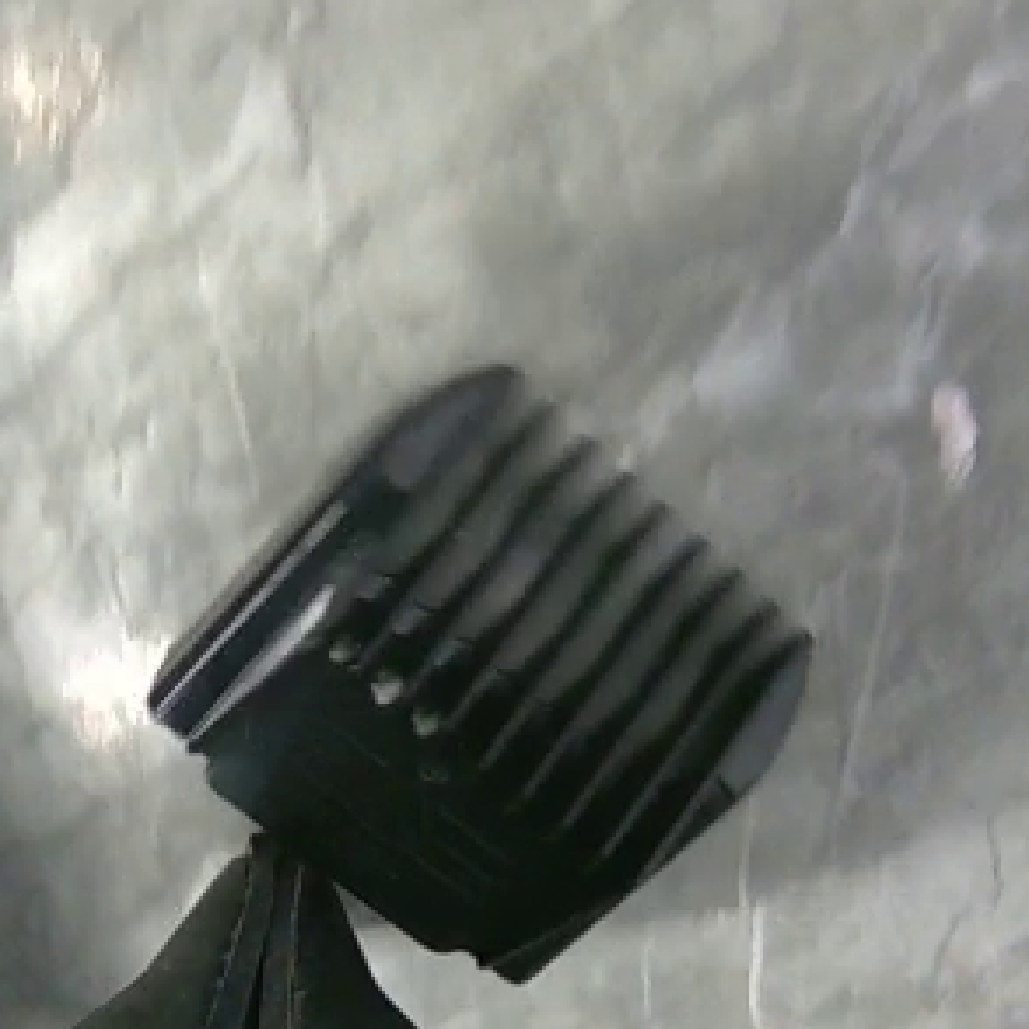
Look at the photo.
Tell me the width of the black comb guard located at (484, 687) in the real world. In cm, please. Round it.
about 4 cm
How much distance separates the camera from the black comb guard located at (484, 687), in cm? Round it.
about 12 cm
